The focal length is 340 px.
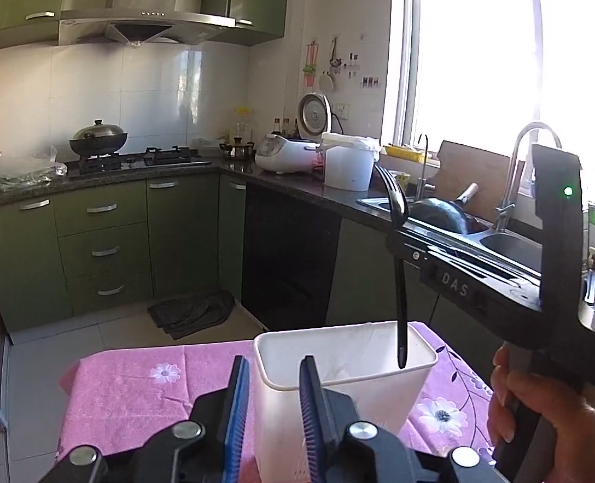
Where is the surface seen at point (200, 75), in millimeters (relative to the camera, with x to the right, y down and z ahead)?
(-612, -1126, 1987)

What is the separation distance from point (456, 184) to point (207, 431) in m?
1.372

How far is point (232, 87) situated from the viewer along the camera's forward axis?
84.94 inches

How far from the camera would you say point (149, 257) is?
5.340 feet

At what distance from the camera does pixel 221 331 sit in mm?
1663

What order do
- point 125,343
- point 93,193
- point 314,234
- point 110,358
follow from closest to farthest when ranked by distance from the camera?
1. point 110,358
2. point 314,234
3. point 93,193
4. point 125,343

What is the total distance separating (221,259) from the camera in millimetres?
1872

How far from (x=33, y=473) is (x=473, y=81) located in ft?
7.833

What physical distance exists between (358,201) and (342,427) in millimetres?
1073

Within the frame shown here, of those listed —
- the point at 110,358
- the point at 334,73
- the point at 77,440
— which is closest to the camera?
the point at 77,440

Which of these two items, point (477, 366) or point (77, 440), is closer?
point (77, 440)

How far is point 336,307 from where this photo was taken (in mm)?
1186

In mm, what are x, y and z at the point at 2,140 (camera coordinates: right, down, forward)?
(-1629, -655, 1289)

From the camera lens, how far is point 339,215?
1.105m

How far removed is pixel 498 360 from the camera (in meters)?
0.174

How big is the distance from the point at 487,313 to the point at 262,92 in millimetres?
2240

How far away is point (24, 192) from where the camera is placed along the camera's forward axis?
1.122m

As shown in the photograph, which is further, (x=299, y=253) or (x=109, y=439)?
(x=299, y=253)

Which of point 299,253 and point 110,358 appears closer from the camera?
point 110,358

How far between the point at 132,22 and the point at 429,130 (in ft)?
5.200

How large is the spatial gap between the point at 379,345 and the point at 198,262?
1.666 m

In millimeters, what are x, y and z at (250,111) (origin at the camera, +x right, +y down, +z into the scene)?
(-307, -911, 2197)

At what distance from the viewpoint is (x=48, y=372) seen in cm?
113.5
